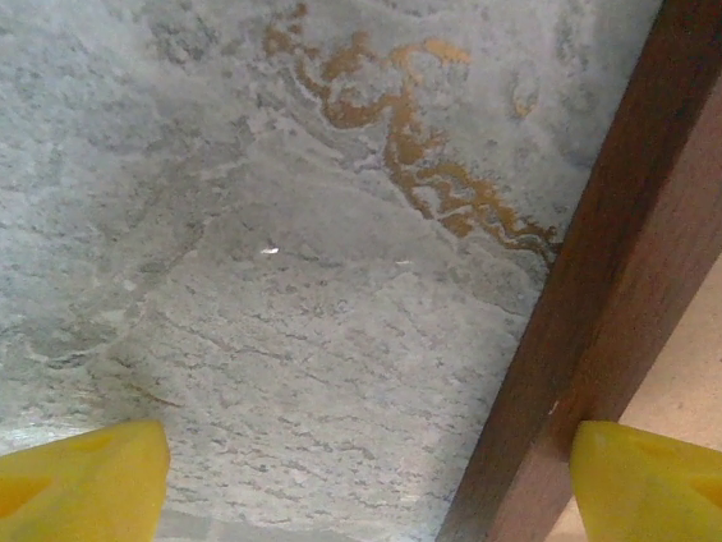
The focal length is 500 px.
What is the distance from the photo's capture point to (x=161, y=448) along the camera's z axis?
0.301ft

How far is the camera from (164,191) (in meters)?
0.073

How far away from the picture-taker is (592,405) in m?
0.087

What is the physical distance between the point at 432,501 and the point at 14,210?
10.6 centimetres

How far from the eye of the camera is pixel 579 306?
81 millimetres

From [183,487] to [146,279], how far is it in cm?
5.4

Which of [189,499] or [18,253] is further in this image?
[189,499]

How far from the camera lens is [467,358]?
0.321 feet

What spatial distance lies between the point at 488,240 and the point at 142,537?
7.7 centimetres

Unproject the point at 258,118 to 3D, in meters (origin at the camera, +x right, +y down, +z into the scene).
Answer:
(-0.014, -0.021, 0.069)

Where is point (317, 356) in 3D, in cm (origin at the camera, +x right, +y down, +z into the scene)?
(-0.8, 1.6, 9.3)

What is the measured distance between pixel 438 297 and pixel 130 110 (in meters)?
0.056

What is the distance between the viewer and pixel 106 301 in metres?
0.082

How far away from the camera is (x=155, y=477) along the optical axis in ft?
0.294

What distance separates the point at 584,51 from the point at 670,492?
60 millimetres

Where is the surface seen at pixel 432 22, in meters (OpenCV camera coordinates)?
(0.009, -0.032, 0.065)

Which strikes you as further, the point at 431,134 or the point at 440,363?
the point at 440,363

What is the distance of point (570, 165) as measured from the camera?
0.078 m

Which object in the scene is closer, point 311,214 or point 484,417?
point 311,214

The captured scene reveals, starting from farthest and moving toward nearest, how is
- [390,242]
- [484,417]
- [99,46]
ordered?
[484,417] → [390,242] → [99,46]

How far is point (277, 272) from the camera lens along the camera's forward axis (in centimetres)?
8.3

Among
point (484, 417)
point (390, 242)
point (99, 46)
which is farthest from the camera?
point (484, 417)

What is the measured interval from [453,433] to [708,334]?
0.179 feet
